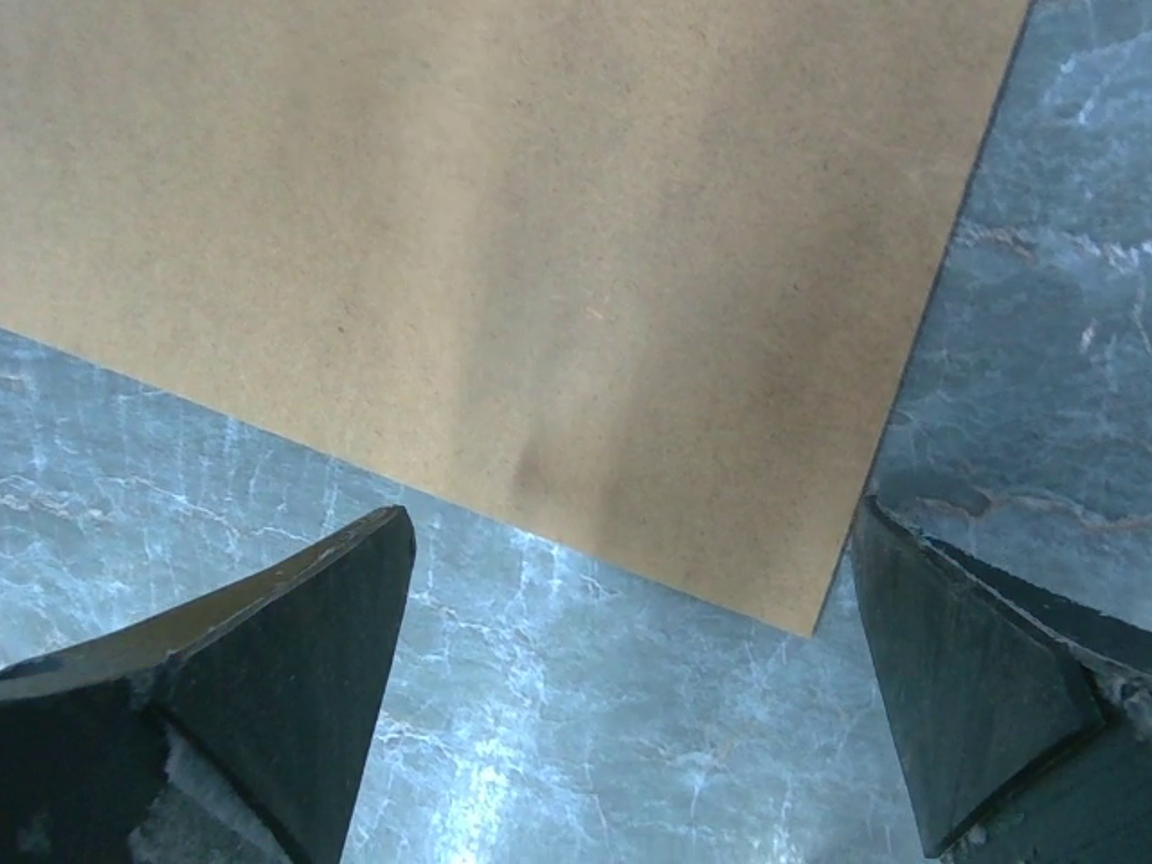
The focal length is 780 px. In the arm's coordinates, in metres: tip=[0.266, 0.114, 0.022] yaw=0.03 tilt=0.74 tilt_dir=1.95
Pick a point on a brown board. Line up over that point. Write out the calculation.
Brown board: at (517, 242)
Spot straight below the gripper: (655, 499)
Offset right in the image ≈ -0.029 m
Offset up in the image ≈ 0.054 m
Image right, in the arm's axes = (cos(yaw), sin(yaw)) = (cos(0.03), sin(0.03)) = (1.000, 0.030)
Image up, in the arm's axes = (-sin(yaw), cos(yaw)) = (-0.030, 1.000)
Move = offset right × image right + offset up × image up = -0.029 × (1.000, 0.030) + 0.054 × (-0.030, 1.000) = (-0.031, 0.053) m
Goal = tip + move = (0.266, 0.114) + (-0.031, 0.053) = (0.235, 0.167) m
Length of the move = √((-0.031)² + 0.053²) = 0.061 m
Lined up before the move (within 0.02 m)? 0.061 ≥ 0.02, so no
